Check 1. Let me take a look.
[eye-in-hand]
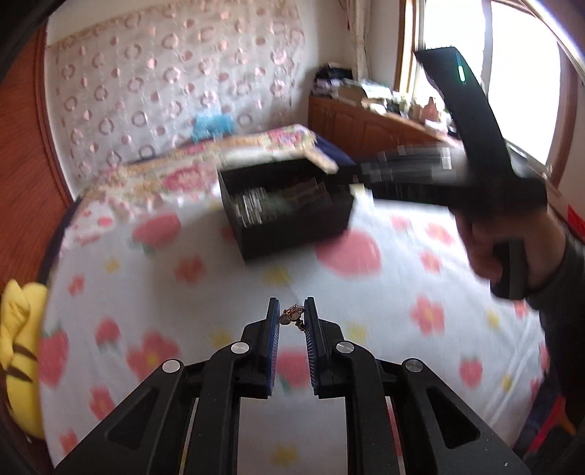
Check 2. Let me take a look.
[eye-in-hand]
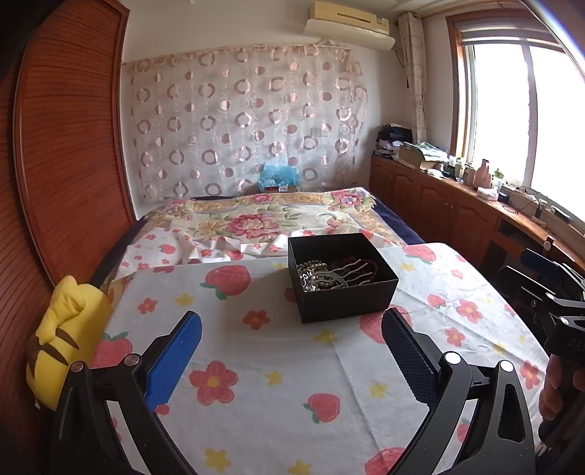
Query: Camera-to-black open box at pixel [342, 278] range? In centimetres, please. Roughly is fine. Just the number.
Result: 32
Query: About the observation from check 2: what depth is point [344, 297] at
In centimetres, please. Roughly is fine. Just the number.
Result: 26
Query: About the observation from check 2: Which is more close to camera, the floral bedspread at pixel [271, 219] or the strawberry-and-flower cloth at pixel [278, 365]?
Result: strawberry-and-flower cloth
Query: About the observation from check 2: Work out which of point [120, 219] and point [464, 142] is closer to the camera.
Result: point [120, 219]
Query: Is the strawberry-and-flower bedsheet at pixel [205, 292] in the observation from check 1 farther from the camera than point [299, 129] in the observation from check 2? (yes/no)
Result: no
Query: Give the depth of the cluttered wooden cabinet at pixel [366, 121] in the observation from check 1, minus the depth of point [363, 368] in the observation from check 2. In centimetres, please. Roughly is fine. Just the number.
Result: 123
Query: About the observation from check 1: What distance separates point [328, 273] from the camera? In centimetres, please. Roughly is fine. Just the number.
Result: 23
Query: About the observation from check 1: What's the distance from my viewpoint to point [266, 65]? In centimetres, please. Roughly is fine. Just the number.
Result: 151
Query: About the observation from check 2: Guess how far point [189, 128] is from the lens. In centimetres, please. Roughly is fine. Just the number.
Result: 166
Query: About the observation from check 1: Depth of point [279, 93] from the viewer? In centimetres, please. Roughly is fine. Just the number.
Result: 174
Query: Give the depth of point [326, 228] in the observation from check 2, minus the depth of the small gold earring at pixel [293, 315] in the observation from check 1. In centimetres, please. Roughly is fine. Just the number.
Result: 95
